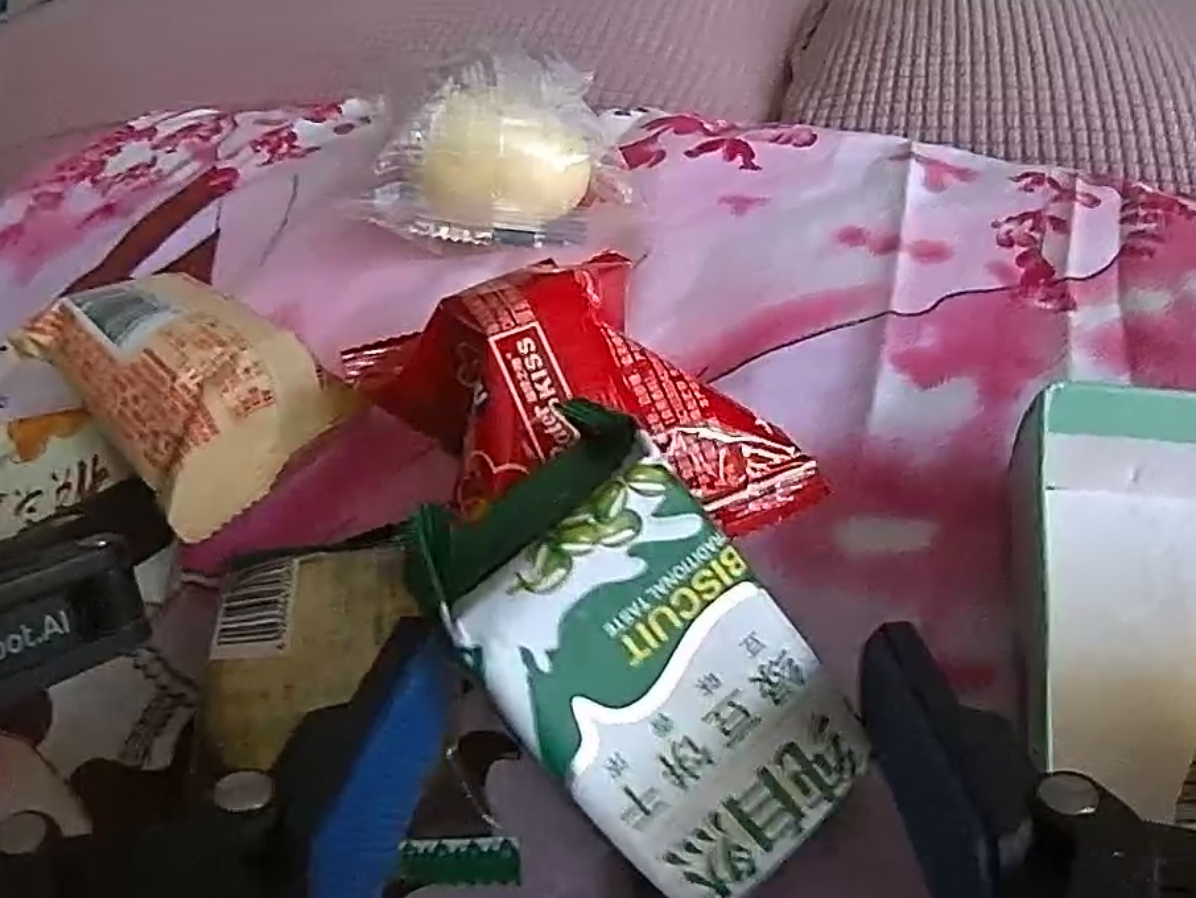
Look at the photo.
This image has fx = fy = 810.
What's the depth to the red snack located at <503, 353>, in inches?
About 5.4 in from the camera.
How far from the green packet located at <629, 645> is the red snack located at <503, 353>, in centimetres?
I get 5.8 cm.
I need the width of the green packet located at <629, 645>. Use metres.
The green packet located at <629, 645>: about 0.039 m.
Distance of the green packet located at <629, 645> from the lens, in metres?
0.104 m from the camera.
